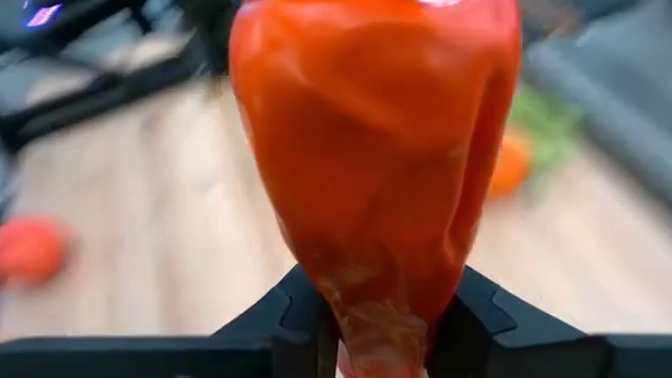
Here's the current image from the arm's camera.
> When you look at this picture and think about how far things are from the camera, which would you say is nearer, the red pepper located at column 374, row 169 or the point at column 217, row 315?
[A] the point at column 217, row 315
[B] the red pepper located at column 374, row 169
[B] the red pepper located at column 374, row 169
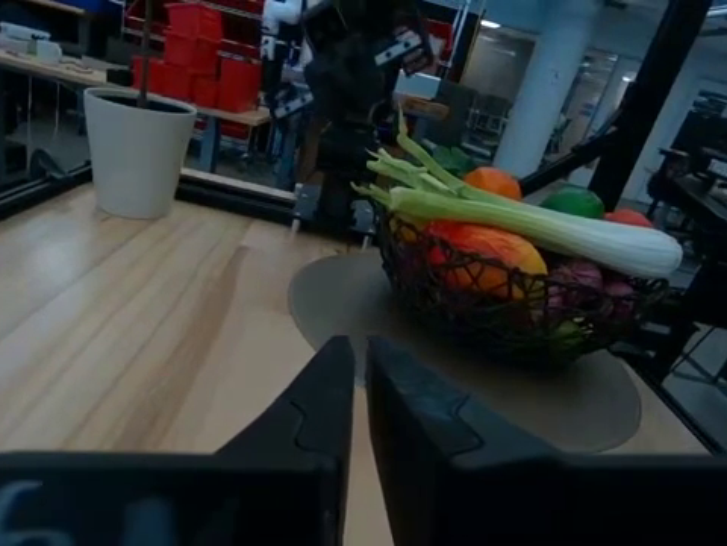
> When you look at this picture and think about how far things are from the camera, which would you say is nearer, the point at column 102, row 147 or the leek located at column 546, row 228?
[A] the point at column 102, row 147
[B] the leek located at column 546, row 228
[B] the leek located at column 546, row 228
